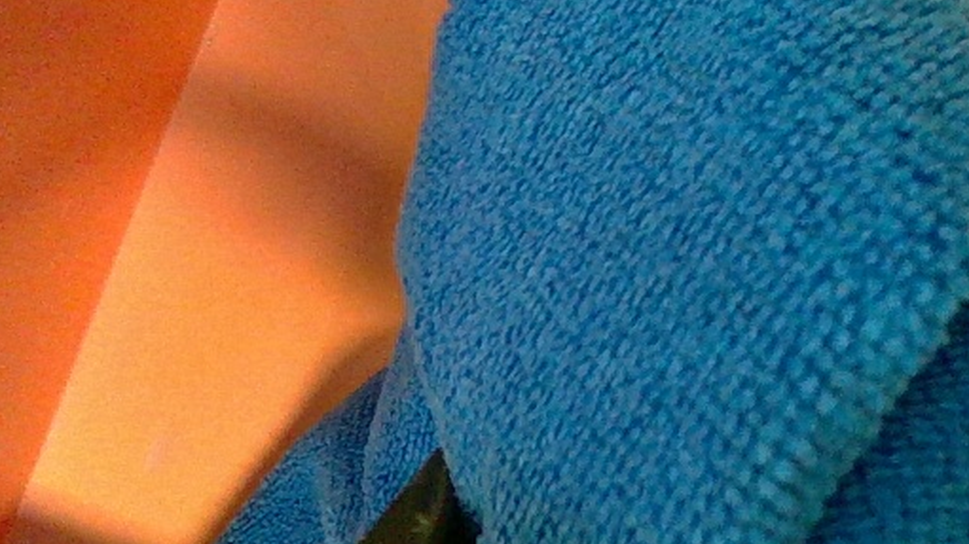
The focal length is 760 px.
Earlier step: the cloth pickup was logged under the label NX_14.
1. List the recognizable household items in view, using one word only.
Towel
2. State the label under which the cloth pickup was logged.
The label was NX_14.
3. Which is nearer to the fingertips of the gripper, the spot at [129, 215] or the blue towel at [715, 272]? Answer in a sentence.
The jaws are nearer to one of the spot at [129, 215] and the blue towel at [715, 272], namely the blue towel.
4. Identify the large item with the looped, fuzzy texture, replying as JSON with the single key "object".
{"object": "towel"}
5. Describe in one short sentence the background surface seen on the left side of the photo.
It is a smooth orange surface with soft shadows across it.
